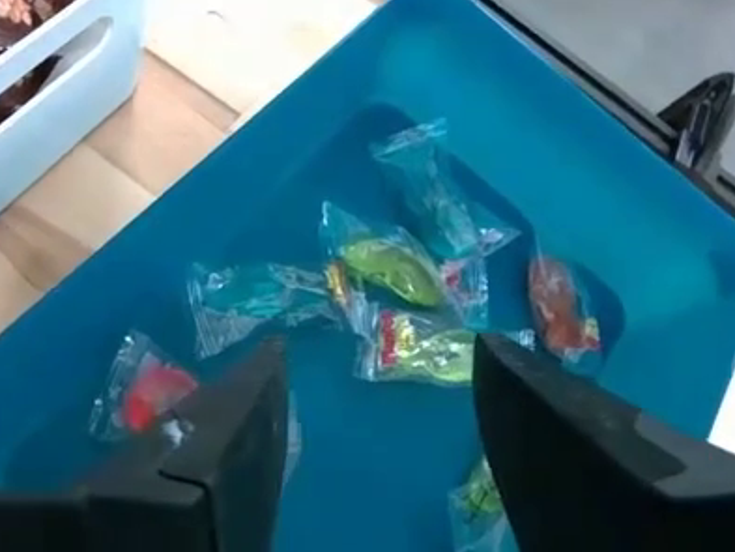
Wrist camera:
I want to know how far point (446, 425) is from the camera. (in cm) The camera is 24.9 cm from point (446, 425).
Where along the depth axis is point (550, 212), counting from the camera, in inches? Around 11.5 in.
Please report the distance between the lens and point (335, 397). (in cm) It's roughly 23.8 cm from the lens.
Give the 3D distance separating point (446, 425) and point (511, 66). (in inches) It comes to 6.0 in.
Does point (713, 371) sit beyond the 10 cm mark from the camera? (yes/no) Yes
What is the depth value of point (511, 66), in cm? I'd say 25.7 cm.
